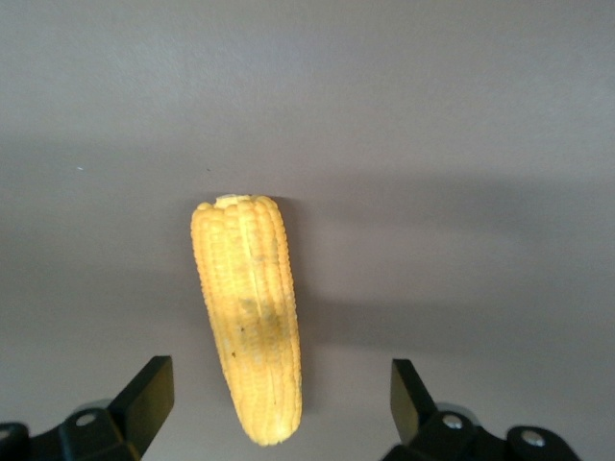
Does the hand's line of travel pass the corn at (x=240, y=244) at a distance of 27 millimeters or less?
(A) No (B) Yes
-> A
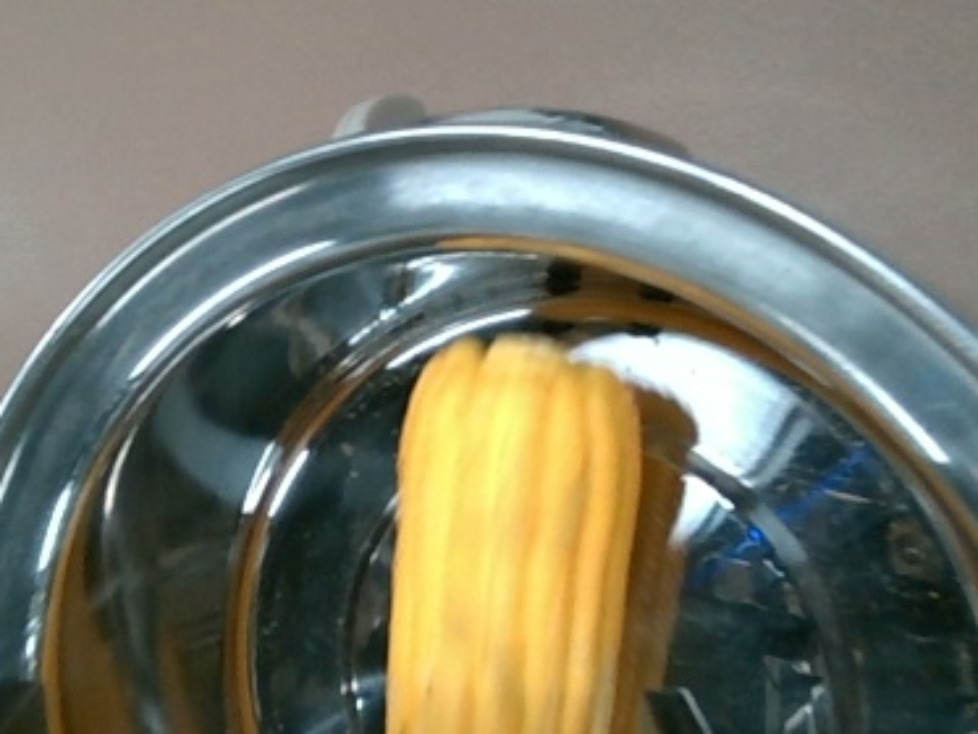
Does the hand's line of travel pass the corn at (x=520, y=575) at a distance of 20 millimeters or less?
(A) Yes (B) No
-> B
